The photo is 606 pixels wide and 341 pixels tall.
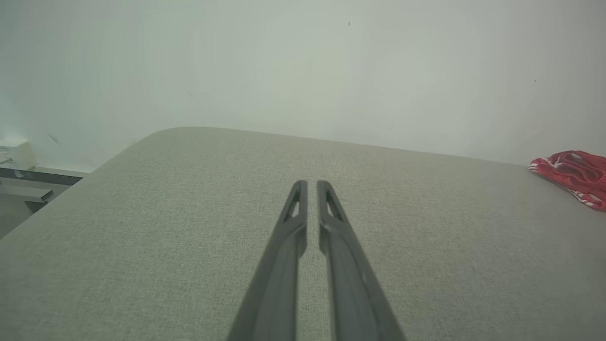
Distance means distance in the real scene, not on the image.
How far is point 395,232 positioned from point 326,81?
1.588 ft

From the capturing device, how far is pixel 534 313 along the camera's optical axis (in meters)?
0.210

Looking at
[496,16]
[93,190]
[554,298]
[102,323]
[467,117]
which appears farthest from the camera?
[467,117]

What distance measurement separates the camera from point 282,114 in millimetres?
663

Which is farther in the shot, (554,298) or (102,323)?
(554,298)

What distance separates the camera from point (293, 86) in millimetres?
625

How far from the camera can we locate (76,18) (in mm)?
534

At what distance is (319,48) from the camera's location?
0.583 meters

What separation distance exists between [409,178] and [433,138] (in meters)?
0.418

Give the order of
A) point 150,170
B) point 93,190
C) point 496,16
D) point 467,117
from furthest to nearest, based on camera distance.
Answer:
1. point 467,117
2. point 496,16
3. point 150,170
4. point 93,190

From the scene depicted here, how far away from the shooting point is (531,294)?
225 millimetres

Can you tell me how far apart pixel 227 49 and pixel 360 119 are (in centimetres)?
40.5

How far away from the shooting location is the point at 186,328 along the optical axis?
0.546 ft

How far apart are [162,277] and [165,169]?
0.186 m

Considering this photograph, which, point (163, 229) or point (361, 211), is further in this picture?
point (361, 211)

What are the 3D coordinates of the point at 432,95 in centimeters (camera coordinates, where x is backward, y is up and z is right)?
(-64.3, 23.9, 36.7)

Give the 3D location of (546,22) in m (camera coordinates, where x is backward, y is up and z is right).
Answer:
(-0.551, 0.414, 0.638)

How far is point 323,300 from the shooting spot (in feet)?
0.651

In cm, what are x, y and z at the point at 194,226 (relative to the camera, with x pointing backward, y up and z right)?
(-24.5, -5.0, -11.8)

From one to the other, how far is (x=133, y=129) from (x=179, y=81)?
0.713ft

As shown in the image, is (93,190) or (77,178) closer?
(93,190)

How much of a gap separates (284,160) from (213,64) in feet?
1.318

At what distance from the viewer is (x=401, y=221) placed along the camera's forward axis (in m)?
0.286
